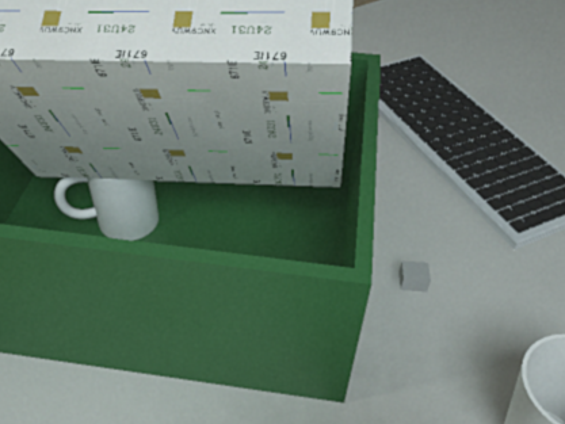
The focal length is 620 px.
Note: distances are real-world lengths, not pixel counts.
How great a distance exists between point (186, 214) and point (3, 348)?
23.9cm

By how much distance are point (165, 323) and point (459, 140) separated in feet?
1.543

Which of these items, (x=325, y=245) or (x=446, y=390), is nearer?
(x=446, y=390)

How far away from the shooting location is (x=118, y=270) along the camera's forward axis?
0.458 m

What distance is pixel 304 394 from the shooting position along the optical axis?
551 millimetres

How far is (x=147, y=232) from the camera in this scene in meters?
0.678

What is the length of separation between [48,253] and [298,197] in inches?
13.42

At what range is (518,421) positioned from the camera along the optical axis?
49.2 centimetres

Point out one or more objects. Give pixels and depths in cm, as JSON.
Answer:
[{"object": "block", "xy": [415, 277], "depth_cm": 63.4}]

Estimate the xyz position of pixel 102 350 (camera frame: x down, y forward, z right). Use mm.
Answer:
(122, 543, -160)

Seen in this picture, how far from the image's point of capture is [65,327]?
52.4cm

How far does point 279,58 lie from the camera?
416mm

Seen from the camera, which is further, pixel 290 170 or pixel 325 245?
pixel 325 245

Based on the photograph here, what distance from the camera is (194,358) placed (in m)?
0.532

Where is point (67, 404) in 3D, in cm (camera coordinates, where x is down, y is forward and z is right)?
(16.9, 53.9, -19.0)

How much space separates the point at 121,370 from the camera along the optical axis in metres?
0.565

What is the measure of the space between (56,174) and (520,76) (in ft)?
2.228
